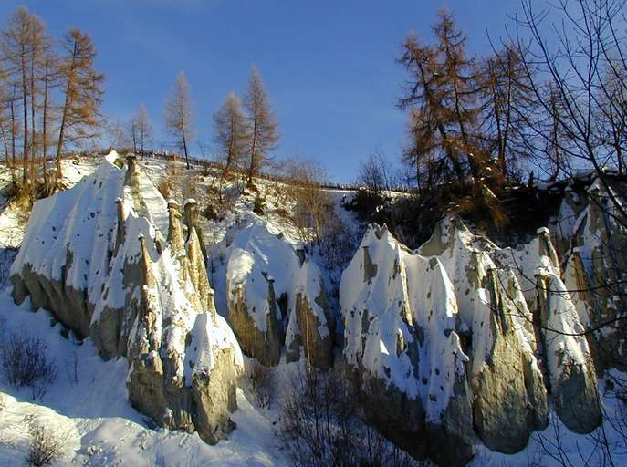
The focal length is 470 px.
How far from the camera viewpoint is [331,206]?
1106 inches

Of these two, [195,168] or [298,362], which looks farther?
[195,168]

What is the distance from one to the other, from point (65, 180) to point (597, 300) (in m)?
25.9

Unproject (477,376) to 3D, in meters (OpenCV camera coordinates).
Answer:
(4.34, 3.77, 12.41)

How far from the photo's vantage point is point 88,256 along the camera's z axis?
16.4 m

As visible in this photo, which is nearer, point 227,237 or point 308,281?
point 308,281

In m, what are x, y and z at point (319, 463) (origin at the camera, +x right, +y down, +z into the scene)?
(0.15, 5.23, 10.66)

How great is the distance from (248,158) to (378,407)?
21.7 metres

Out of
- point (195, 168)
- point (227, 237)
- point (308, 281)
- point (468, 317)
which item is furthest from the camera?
point (195, 168)

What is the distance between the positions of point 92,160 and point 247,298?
22180mm

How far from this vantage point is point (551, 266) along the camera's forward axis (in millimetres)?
14133

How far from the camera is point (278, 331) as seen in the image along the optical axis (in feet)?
51.8

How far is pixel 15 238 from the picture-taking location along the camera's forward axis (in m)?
21.8

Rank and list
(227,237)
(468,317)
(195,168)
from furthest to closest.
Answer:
(195,168), (227,237), (468,317)

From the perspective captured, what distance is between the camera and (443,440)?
1197 centimetres

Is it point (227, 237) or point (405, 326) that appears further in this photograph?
point (227, 237)

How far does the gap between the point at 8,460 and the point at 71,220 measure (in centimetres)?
925

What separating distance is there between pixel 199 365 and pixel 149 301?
2.41 metres

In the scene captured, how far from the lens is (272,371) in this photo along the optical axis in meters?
14.8

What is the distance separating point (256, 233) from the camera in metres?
18.8

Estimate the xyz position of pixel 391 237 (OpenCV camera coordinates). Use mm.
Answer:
(2648, 139, 15836)

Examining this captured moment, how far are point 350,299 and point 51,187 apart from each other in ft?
56.1

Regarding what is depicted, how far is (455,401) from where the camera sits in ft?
39.8
